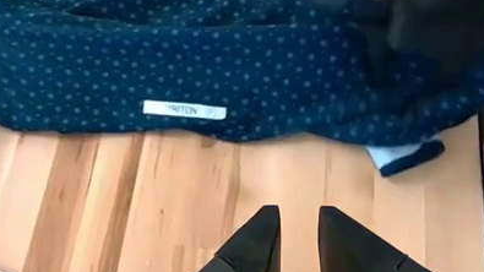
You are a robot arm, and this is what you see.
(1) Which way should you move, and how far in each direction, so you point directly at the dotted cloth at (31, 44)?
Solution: 24.7 cm left, then 2.7 cm up
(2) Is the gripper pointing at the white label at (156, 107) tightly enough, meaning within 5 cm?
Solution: no
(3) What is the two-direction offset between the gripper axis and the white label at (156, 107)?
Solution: 11.8 cm left, then 2.9 cm down
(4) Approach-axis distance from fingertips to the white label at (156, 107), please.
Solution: 28.0 cm
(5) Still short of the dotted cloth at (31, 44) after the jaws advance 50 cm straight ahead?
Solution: no
